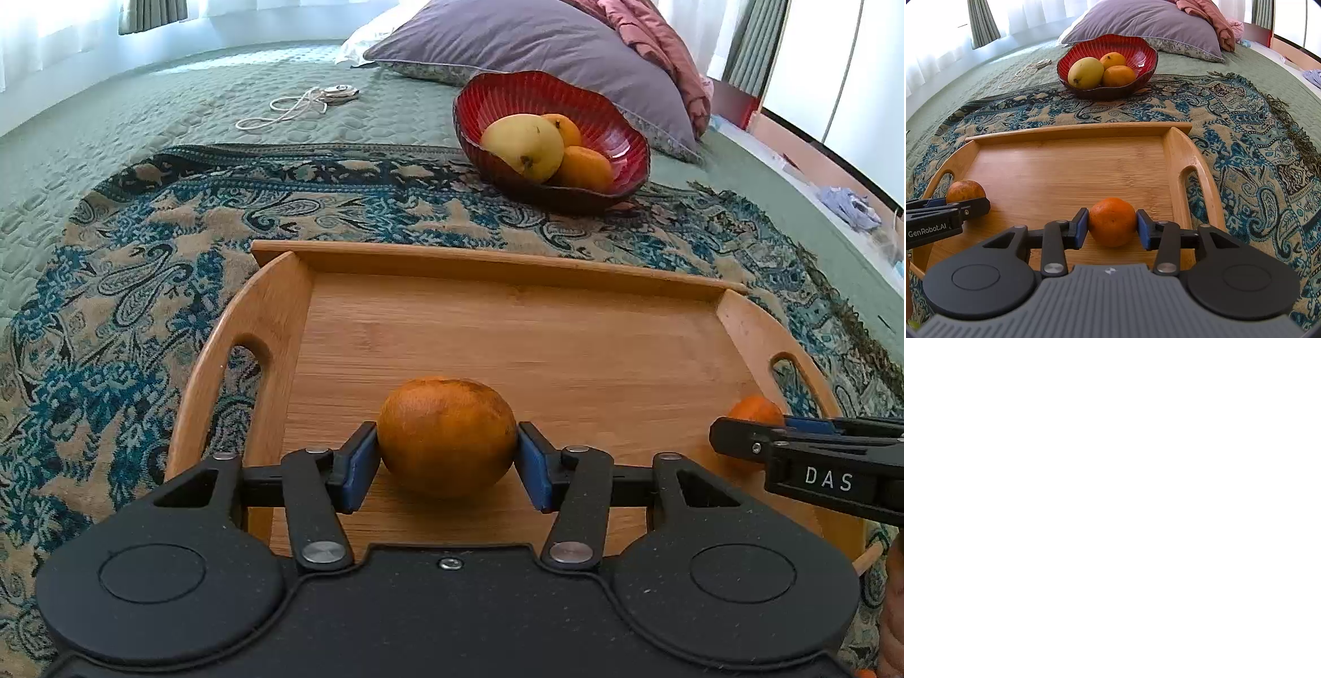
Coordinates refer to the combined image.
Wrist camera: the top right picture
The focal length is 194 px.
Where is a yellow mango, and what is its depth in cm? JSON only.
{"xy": [1085, 72], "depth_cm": 33.5}
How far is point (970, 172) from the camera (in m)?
0.245
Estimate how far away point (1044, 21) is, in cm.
112.2
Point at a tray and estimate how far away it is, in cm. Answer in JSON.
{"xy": [1077, 128], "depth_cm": 25.5}
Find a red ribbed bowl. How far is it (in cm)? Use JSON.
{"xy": [1139, 52], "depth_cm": 37.9}
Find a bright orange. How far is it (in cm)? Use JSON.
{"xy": [1112, 225], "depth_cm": 12.3}
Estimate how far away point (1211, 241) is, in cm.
7.0
